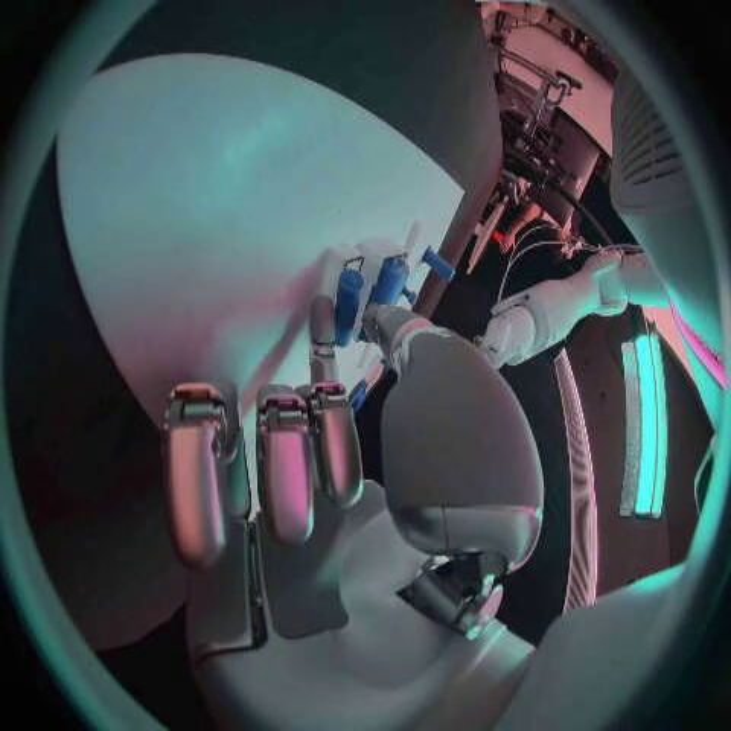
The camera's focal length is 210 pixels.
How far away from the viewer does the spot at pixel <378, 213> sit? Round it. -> In this image, the depth of the spot at pixel <378, 213> is roughly 13 centimeters.
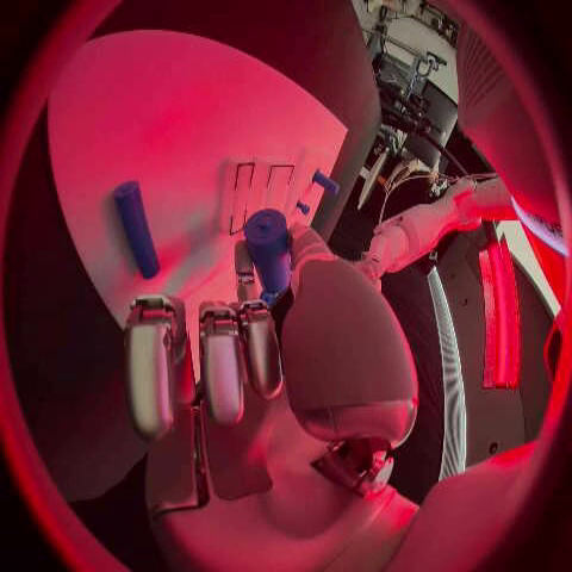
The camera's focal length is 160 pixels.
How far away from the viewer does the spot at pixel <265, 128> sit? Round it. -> In this image, the depth of the spot at pixel <265, 128> is roughly 12 centimeters.
